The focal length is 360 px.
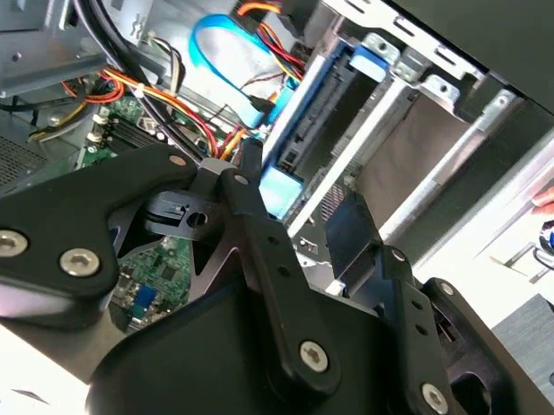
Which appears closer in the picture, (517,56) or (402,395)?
(402,395)

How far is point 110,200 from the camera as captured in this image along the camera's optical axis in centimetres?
8.1

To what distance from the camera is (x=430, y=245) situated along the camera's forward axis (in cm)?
19.0

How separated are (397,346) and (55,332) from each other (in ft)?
0.226

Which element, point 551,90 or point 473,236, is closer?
point 551,90

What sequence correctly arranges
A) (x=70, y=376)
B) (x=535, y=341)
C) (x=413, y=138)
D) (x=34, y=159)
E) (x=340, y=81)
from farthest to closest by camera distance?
(x=535, y=341)
(x=34, y=159)
(x=413, y=138)
(x=340, y=81)
(x=70, y=376)

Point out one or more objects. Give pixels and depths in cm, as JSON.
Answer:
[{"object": "disk", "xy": [312, 123], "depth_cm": 18.6}]

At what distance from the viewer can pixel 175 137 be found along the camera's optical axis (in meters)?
0.275

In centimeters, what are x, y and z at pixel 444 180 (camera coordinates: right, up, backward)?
(8.3, 1.3, -17.6)

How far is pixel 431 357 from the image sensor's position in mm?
79

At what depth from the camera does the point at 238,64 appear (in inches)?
12.55

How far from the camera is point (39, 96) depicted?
33.9cm

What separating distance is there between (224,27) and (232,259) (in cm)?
15.1

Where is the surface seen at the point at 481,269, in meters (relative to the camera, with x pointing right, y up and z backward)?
(0.233, -0.071, -0.403)

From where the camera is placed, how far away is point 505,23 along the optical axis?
13.8 cm

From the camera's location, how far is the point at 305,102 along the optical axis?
7.31 inches

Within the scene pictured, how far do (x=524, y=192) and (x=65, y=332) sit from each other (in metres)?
0.411

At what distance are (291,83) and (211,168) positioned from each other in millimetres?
140
